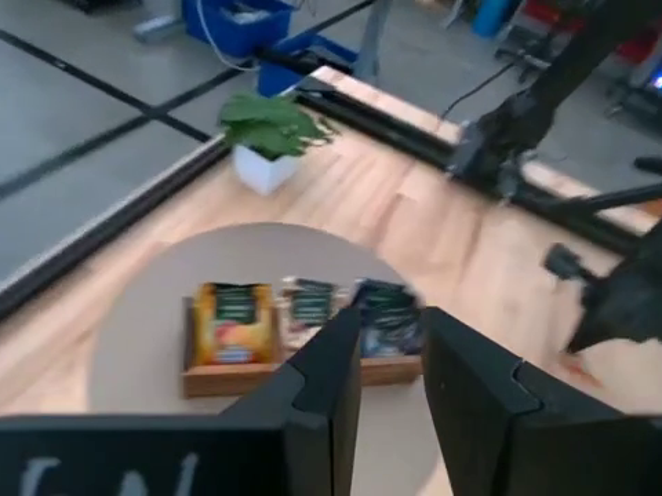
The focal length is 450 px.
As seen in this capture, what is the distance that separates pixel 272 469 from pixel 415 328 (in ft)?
1.45

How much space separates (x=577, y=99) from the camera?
11.317 ft

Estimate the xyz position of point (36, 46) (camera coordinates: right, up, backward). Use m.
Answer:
(-1.478, 1.016, -2.306)

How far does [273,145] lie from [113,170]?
1.51 m

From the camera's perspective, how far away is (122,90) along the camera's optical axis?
2.21 metres

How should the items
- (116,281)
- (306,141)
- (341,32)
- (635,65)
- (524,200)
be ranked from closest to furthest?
(116,281)
(306,141)
(524,200)
(341,32)
(635,65)

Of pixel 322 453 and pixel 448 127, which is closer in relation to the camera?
pixel 322 453

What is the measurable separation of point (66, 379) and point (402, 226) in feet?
1.48

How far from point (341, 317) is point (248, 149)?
526 millimetres

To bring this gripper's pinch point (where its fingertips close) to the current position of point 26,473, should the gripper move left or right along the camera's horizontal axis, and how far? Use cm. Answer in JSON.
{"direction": "left", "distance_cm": 3.9}

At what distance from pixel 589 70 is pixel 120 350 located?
0.66 m

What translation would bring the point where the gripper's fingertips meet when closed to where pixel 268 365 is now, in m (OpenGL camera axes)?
(-0.073, -0.088, -0.303)

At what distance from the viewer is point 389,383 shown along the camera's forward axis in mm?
478

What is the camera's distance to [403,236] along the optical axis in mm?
649

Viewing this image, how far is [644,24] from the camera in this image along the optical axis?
0.50 metres

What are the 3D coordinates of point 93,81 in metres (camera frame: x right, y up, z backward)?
(-1.155, 0.808, -2.220)

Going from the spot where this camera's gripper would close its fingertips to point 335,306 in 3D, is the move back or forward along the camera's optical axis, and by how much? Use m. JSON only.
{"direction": "forward", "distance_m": 0.348}

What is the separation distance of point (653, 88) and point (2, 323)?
4.23 meters

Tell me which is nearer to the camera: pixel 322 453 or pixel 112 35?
pixel 322 453

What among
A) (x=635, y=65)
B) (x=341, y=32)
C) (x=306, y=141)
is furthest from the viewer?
(x=635, y=65)

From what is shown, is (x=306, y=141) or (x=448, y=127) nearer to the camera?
(x=306, y=141)

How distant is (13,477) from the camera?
3.6 centimetres

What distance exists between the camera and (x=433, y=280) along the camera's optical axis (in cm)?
60.2

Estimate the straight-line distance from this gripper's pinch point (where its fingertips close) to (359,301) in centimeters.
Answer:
35.7

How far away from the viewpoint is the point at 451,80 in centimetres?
314.8

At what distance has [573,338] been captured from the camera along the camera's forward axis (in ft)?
1.66

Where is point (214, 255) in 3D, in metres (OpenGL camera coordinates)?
(-0.140, -0.009, -0.547)
